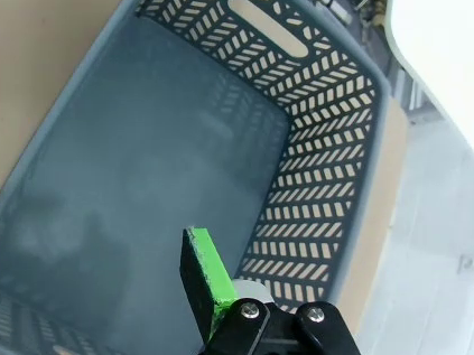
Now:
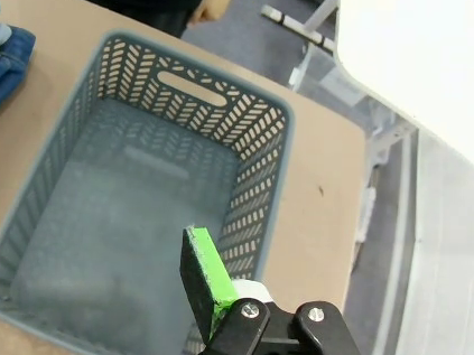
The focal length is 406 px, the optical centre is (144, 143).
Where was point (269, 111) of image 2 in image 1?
[356, 78]
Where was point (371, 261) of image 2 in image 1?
hidden
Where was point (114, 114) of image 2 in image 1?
[151, 38]
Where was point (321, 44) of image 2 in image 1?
[328, 5]
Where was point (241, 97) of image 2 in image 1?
[329, 54]
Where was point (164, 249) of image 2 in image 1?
[193, 226]
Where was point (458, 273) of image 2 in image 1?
[425, 270]
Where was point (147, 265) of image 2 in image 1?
[171, 246]
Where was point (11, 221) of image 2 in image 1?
[14, 190]
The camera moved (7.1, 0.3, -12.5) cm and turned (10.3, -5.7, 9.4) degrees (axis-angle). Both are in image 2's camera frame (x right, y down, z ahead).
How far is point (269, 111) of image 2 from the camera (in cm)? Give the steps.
In image 1: (356, 78)
Lens distortion: too large to triangulate
Depth by eye ≈ 43.3 cm
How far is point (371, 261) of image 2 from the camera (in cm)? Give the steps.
In image 1: hidden, so can't triangulate
Depth by eye ≈ 149.5 cm
